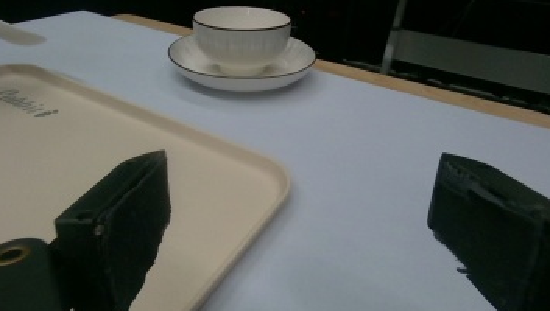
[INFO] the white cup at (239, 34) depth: 34.8 cm
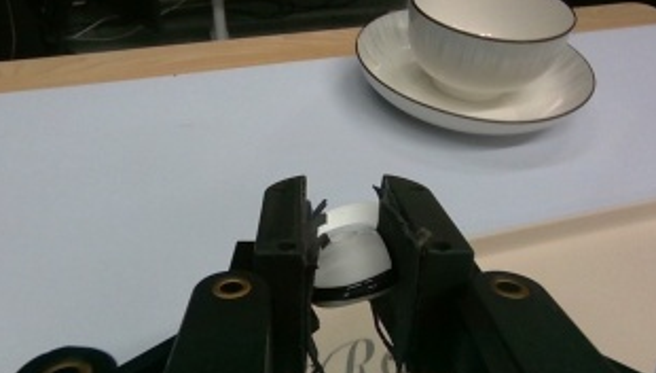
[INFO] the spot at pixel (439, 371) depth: 8.6 cm
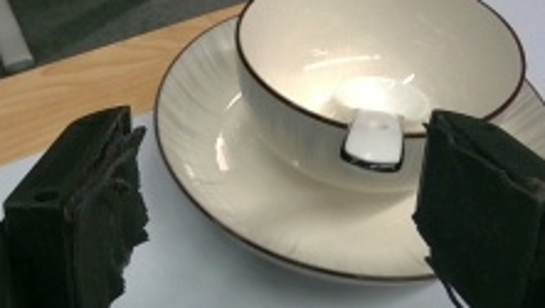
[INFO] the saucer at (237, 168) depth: 25.0 cm
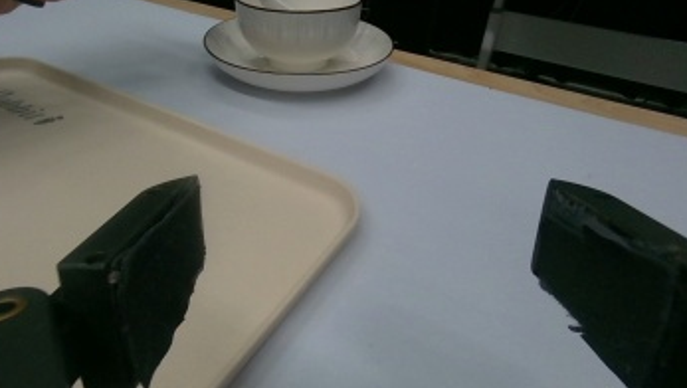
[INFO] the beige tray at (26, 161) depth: 27.3 cm
